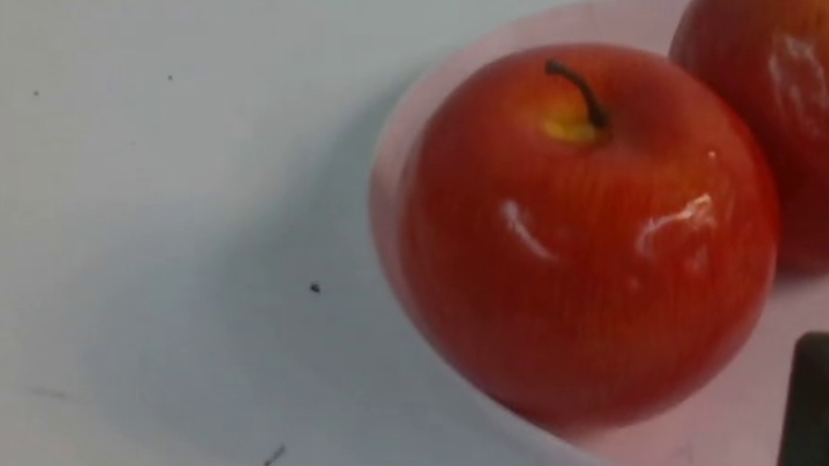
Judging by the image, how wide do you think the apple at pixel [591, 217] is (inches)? It measures about 3.0 inches.
